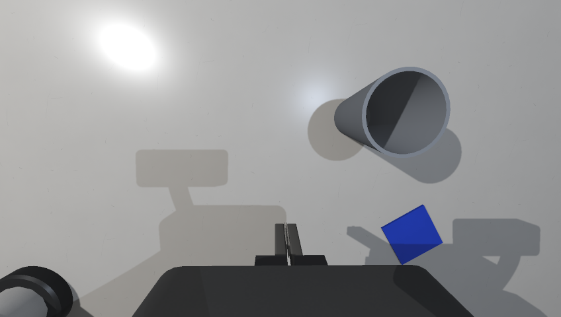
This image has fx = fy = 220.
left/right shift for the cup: right by 11.4 centimeters
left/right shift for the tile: right by 17.6 centimeters
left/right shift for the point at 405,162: right by 16.0 centimeters
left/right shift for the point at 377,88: right by 8.8 centimeters
